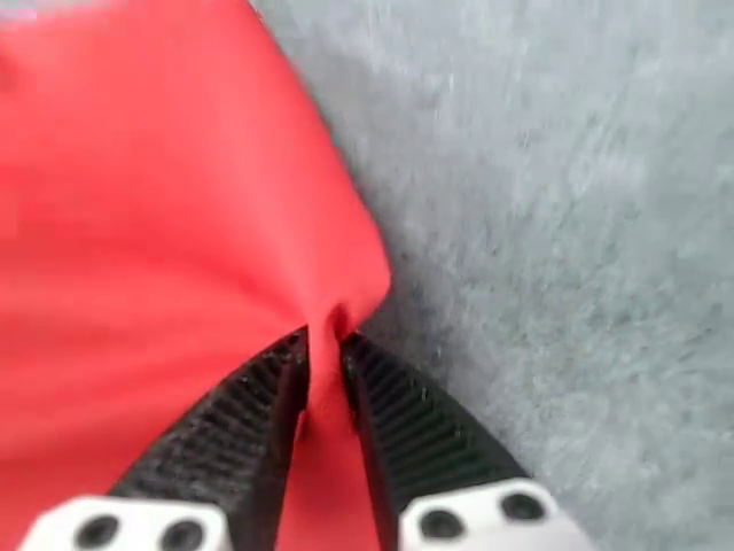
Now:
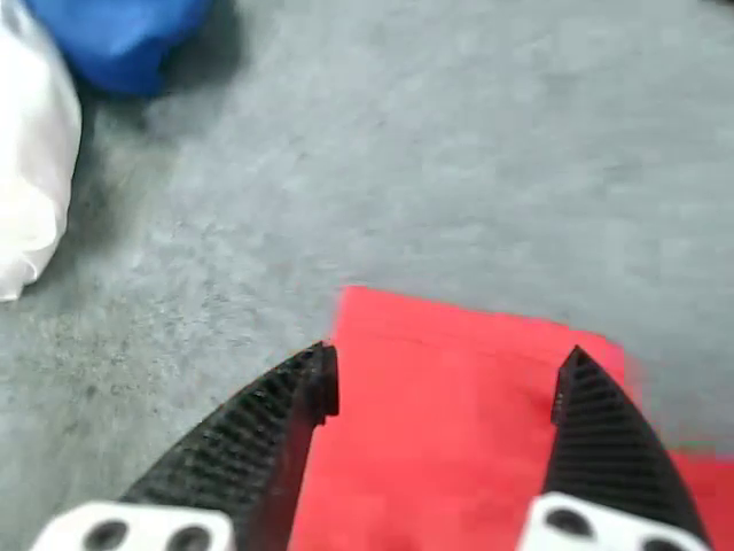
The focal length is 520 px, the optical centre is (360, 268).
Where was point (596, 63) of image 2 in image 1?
out of view
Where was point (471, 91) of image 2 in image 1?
out of view
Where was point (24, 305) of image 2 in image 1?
out of view
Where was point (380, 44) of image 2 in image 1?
out of view
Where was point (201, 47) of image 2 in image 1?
out of view
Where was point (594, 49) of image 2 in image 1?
out of view
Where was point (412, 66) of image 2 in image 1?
out of view
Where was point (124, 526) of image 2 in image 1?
on the gripper
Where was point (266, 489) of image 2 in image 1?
on the gripper
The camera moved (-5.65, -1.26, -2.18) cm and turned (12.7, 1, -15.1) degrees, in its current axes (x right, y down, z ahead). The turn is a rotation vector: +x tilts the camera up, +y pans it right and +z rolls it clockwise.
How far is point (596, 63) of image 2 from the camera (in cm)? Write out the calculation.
In image 1: out of view, so can't triangulate
Estimated depth ≈ 22.2 cm
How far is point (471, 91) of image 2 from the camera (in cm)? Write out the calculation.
In image 1: out of view, so can't triangulate
Estimated depth ≈ 22.6 cm
